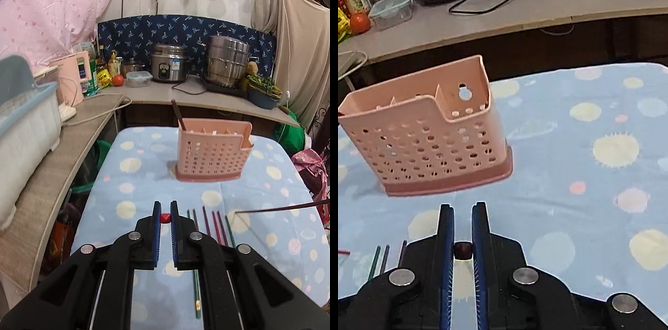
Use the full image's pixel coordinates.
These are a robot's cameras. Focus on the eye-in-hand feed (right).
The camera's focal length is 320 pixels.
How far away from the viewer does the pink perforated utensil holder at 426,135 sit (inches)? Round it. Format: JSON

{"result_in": 14}

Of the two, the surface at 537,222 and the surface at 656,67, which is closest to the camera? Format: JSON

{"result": "surface at 537,222"}

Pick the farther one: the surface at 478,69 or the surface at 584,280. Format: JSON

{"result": "surface at 478,69"}

